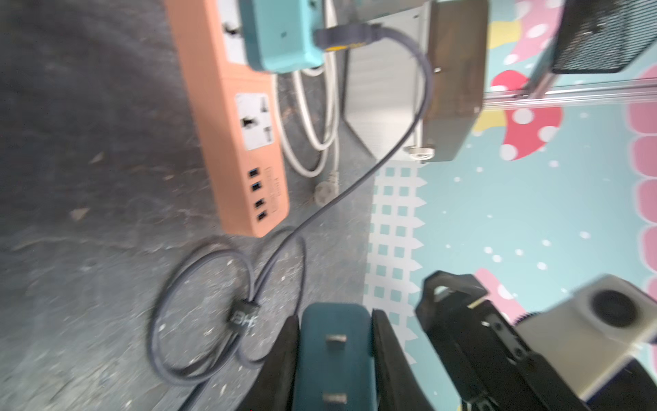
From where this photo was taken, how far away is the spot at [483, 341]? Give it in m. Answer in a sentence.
It's 0.195 m away.
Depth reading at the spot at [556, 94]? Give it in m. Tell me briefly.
Looks like 0.620 m.
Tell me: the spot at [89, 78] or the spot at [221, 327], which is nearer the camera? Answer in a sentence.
It looks like the spot at [89, 78] is nearer.
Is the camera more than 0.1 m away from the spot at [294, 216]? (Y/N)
Y
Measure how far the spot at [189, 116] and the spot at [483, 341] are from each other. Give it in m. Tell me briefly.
Straight line: 0.278 m.
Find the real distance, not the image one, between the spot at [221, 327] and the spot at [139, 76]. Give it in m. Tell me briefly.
Somewhere around 0.166 m.
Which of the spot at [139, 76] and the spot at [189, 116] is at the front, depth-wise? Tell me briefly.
The spot at [139, 76], it seems.
